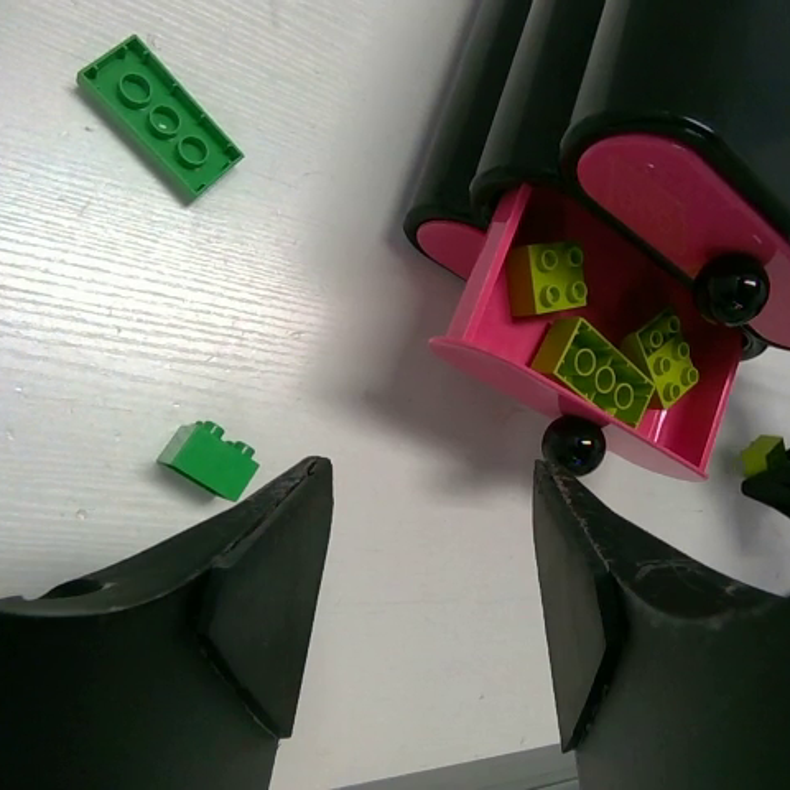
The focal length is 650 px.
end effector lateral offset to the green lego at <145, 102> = 129 mm to the left.
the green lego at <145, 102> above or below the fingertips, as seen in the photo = Above.
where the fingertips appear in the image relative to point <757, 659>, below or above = Above.
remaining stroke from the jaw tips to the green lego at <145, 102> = 191 mm.
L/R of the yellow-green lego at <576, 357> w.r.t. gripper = Right.
